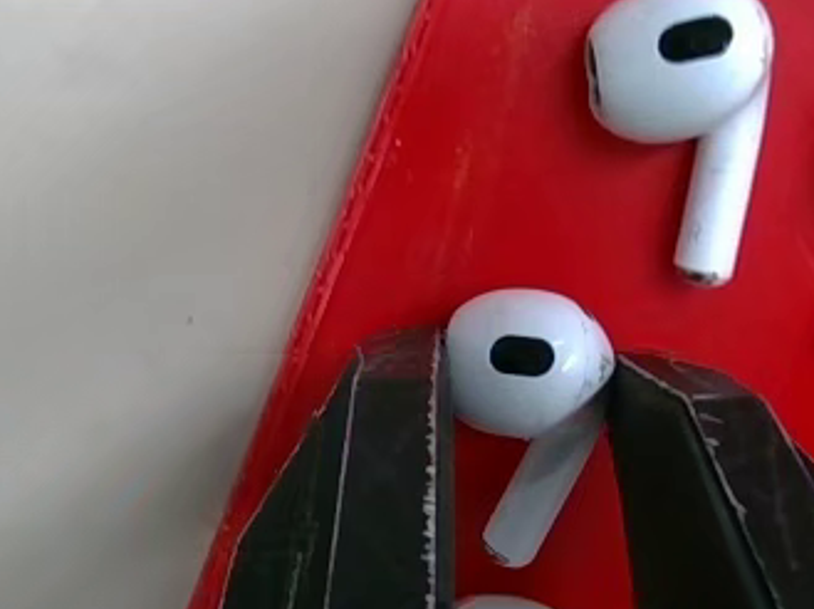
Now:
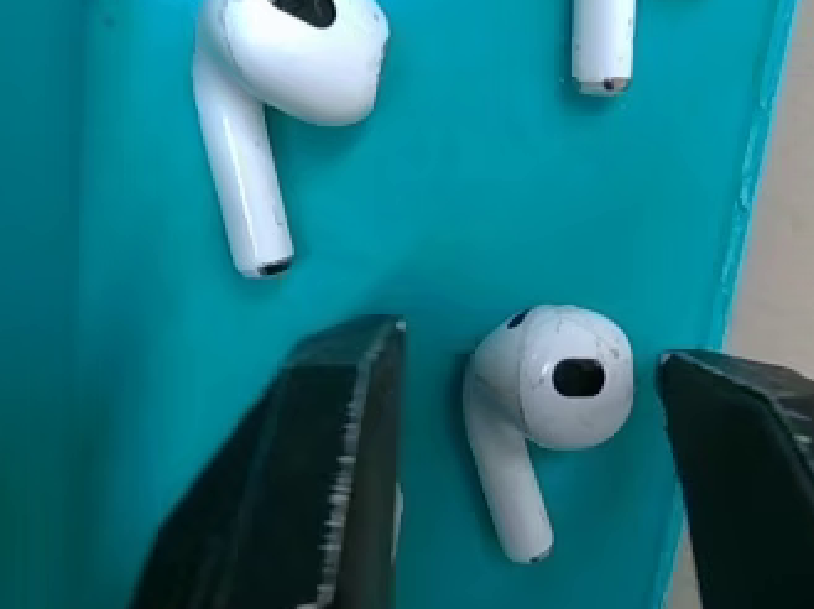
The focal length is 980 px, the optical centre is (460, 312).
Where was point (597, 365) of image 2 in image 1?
moved
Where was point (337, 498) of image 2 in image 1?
on the gripper
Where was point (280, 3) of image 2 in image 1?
moved
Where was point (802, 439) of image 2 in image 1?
on the gripper
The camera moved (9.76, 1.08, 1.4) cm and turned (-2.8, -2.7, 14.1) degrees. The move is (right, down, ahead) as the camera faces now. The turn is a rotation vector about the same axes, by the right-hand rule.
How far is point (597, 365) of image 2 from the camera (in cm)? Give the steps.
In image 1: it moved, so can't triangulate
Estimated depth ≈ 10.1 cm
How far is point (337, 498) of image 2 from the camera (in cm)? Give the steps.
In image 1: it moves with the camera, so can't triangulate
Estimated depth ≈ 6.8 cm
